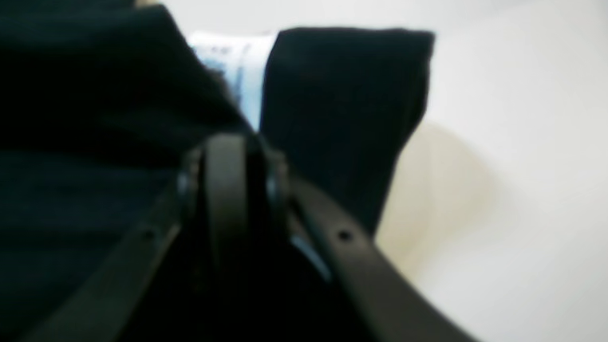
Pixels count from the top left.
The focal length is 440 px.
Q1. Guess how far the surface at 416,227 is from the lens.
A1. roughly 14.1 centimetres

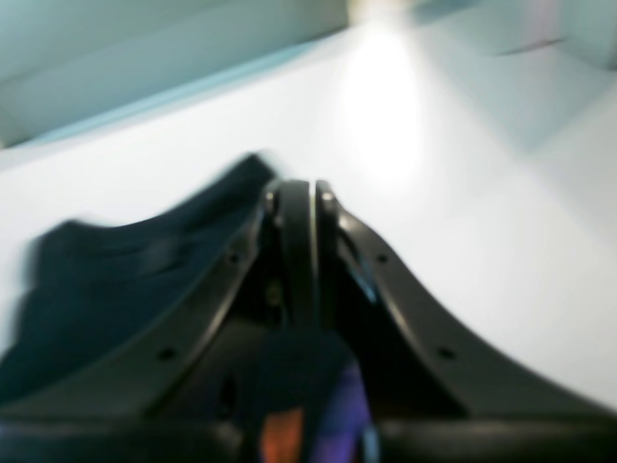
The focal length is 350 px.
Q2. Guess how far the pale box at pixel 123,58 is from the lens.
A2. roughly 64.3 centimetres

